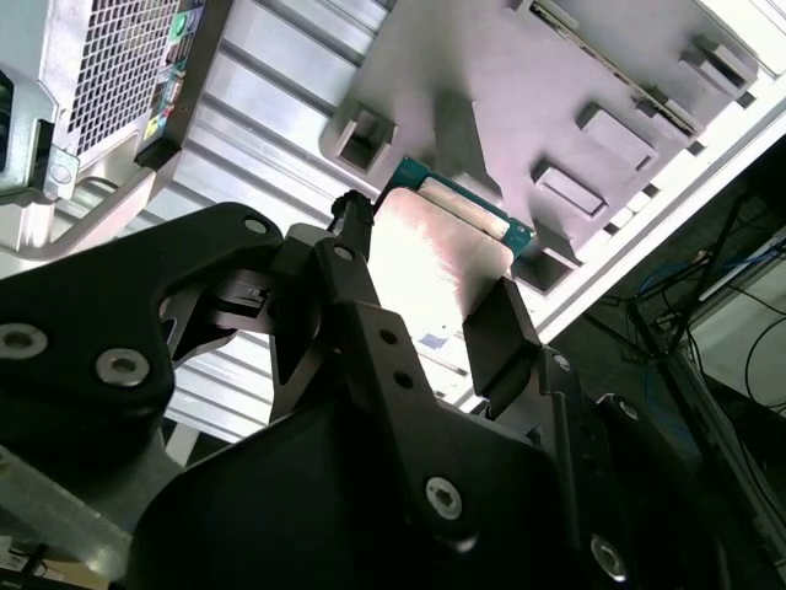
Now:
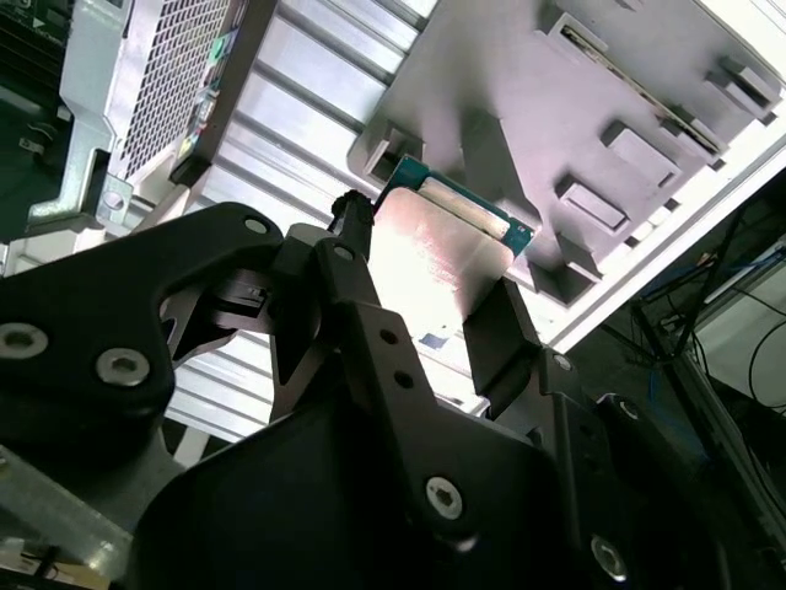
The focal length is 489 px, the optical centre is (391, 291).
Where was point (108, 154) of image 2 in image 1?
[52, 125]
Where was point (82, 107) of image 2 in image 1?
[19, 73]
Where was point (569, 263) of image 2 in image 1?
[545, 249]
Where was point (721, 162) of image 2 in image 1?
[700, 146]
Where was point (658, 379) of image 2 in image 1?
[655, 378]
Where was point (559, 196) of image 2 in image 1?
[534, 180]
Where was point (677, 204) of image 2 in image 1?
[656, 190]
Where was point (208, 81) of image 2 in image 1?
[171, 60]
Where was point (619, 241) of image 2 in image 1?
[598, 227]
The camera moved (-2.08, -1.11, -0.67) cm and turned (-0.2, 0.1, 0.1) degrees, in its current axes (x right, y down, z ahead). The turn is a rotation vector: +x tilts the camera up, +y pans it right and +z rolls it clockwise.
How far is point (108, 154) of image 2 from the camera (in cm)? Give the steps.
Match in image 1: (52, 125)
Lens distortion: small
Without the rotation = (52, 125) rotated by (0.2, -0.1, -0.1) degrees = (50, 123)
Disparity in x = 50 − 108 = -58 px
Pixels from centre = 50 − 391 = -341 px
Depth = (focal length × move right − pixels from centre × move ahead) / disparity = (489 × (-2.08) − (-341) × (-0.67)) / (-58) = (-1017.12 − 228.47) / (-58) = -1245.59 / (-58) = 21.5 cm
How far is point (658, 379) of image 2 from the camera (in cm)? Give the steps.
Match in image 1: (655, 378)
Lens distortion: small
Without the rotation = (655, 378) rotated by (0.2, -0.1, -0.1) degrees = (654, 376)
Disparity in x = 654 − 658 = -4 px, too small to triangulate
Depth by eye ≈ 164.1 cm
